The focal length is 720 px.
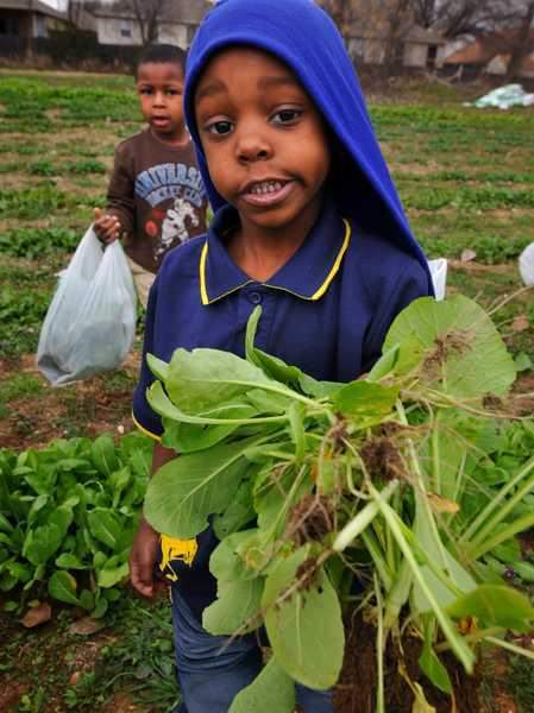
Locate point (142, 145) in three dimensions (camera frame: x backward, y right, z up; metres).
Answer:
(-3.28, -0.57, 0.97)

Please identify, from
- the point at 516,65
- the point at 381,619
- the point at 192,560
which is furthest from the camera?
the point at 516,65

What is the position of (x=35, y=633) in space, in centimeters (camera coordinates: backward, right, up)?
(-237, -77, -92)

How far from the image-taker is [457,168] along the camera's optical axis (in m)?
12.5

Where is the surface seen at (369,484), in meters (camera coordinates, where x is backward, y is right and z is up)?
(-0.75, 0.11, -0.13)

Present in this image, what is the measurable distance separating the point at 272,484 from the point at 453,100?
106 feet

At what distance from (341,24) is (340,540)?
31647mm

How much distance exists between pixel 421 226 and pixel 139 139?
18.1ft

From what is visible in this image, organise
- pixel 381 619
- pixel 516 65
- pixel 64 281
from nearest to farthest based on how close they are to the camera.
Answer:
pixel 381 619 → pixel 64 281 → pixel 516 65

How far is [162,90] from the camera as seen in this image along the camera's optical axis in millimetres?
3135

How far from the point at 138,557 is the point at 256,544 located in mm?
875

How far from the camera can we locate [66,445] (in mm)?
2869

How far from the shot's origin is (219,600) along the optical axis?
924 millimetres

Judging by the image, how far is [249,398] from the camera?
3.16ft

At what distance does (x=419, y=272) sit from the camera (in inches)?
51.3

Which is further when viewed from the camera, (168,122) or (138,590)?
(168,122)

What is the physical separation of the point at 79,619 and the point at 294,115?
6.34 feet

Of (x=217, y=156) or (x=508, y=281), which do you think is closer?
(x=217, y=156)

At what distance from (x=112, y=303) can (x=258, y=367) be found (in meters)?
2.10

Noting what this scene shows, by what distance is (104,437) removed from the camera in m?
2.81

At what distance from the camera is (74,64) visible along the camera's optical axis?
32688mm

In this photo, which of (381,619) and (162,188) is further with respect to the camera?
(162,188)

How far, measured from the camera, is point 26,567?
2.47 meters
